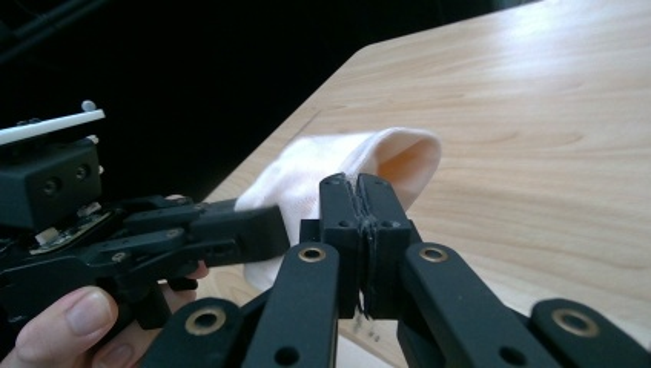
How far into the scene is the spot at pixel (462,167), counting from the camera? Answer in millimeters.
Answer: 264
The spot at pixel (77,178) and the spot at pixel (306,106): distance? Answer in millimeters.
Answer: 421
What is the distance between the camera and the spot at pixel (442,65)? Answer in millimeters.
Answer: 407
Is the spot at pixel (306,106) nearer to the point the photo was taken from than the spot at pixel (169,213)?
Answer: no
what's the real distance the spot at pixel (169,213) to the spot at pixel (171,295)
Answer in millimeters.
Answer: 56
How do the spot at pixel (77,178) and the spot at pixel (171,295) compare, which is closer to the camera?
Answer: spot at pixel (77,178)
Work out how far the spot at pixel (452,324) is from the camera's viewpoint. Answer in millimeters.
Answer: 52
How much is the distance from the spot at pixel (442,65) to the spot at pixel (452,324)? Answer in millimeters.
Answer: 412
